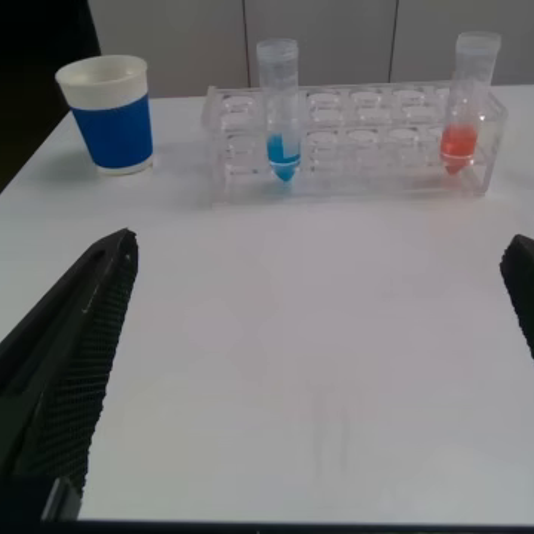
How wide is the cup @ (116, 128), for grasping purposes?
6.5 centimeters
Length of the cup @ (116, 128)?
10.8 centimeters
